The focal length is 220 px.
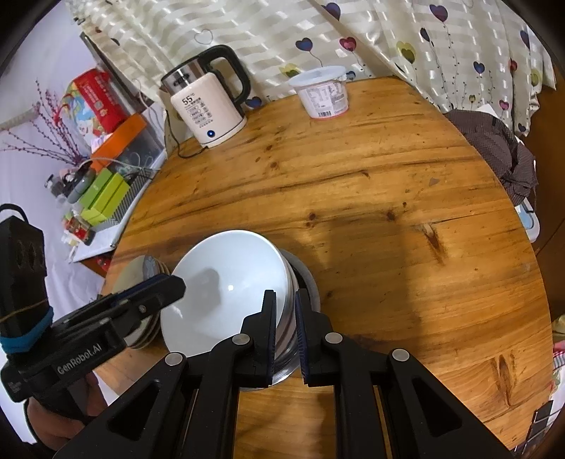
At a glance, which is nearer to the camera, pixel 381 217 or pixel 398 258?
pixel 398 258

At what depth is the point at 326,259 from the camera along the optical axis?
0.696ft

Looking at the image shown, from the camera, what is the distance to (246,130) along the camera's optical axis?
1.581ft

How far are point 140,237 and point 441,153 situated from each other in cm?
57.3

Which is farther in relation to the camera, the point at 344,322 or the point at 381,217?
the point at 381,217

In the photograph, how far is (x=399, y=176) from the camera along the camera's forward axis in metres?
0.230

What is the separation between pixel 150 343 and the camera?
0.239 m

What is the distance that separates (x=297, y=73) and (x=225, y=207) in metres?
0.482

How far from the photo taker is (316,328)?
0.086 m

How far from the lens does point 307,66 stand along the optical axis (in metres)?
0.479

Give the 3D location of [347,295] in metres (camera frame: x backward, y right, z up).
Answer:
(-0.184, 0.059, -0.050)

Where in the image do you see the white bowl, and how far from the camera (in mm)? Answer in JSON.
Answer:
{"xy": [230, 286], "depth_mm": 177}

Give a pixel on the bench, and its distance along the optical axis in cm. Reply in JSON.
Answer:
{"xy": [371, 198], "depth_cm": 23.1}

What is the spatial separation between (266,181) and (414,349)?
0.289 m

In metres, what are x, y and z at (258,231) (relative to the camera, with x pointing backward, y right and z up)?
(-0.271, -0.030, 0.011)

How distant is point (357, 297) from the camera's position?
179mm

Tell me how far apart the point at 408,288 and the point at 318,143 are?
26.7 cm

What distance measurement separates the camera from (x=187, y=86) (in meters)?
0.373
